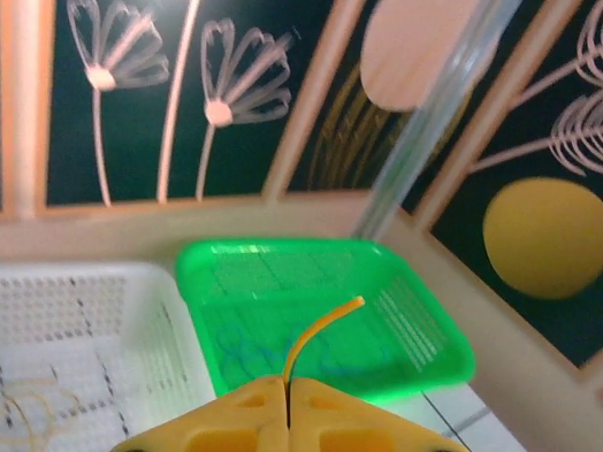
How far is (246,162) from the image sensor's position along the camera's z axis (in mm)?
643

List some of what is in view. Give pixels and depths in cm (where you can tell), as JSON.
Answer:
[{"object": "thin yellow cable", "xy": [320, 323]}, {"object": "green basket", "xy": [416, 338], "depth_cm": 68.2}]

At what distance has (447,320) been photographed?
65.3 centimetres

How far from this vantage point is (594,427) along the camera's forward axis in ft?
2.108

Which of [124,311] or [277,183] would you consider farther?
[277,183]

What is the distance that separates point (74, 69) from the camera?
0.433 meters

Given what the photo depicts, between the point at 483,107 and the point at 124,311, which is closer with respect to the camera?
the point at 124,311

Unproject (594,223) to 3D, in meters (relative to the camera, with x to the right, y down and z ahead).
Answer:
(0.393, -0.003, 0.629)

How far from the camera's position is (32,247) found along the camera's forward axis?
0.525 meters

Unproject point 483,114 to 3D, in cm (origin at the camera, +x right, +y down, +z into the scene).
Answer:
(28.5, -17.5, 73.2)

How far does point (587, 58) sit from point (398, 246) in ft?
1.359

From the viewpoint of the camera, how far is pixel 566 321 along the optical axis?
26.13 inches

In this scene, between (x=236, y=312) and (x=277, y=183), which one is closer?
(x=236, y=312)

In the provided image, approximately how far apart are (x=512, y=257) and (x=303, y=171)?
0.349 metres

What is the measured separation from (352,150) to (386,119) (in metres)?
0.073

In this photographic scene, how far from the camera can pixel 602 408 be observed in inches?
25.00

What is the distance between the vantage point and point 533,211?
0.689 m

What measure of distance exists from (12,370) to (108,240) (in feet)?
0.638
